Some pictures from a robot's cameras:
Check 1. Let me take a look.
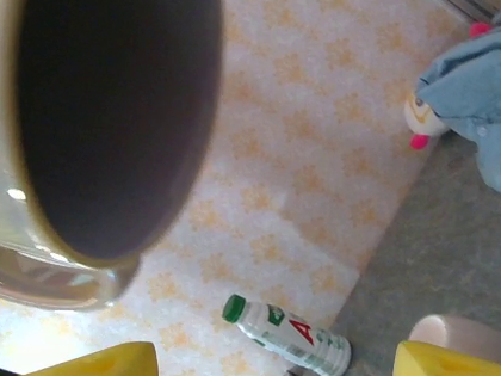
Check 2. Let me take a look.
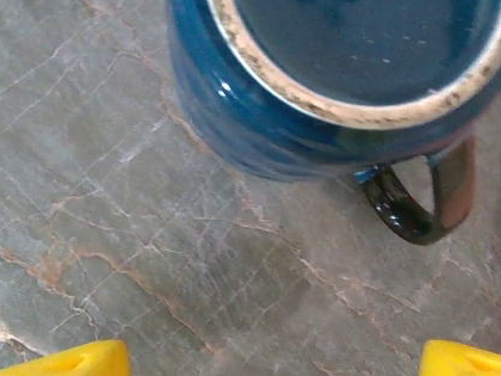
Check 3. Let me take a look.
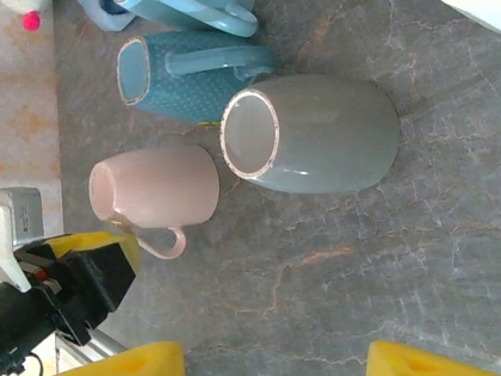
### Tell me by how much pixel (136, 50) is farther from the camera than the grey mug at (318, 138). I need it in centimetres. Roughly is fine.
9 cm.

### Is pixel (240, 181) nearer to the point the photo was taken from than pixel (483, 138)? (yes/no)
No.

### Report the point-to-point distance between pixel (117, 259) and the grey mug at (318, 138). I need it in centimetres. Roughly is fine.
22 cm.

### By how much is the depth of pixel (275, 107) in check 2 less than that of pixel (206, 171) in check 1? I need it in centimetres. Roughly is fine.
70 cm.

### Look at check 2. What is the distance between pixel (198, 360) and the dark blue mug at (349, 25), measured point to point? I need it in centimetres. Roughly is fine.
13 cm.

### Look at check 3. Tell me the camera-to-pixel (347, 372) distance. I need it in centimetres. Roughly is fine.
36 cm.

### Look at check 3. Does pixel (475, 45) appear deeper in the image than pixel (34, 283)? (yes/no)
No.

